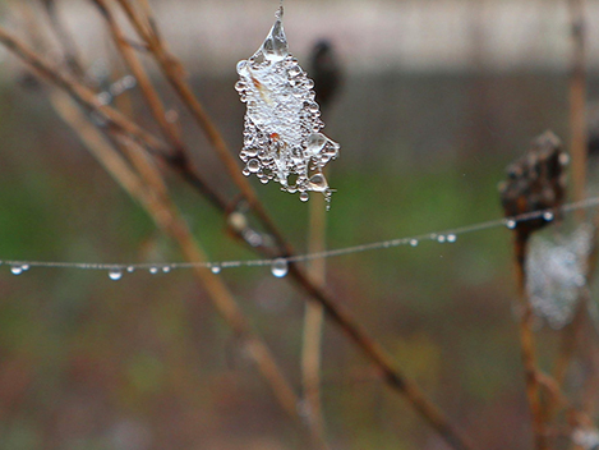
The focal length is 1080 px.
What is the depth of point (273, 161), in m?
0.180
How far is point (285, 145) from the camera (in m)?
0.178
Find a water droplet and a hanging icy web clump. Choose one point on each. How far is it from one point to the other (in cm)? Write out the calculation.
Water droplet: pixel (275, 44), depth: about 17.2 cm
Hanging icy web clump: pixel (282, 119), depth: about 17.6 cm
Offset in the image plane: about 1.2 cm
Depth offset = 17.6 - 17.2 = 0.4 cm
Straight-line distance = sqrt(offset in the image plane^2 + depth offset^2) = sqrt(1.2^2 + 0.4^2) = 1.3 cm
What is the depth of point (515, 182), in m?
0.171
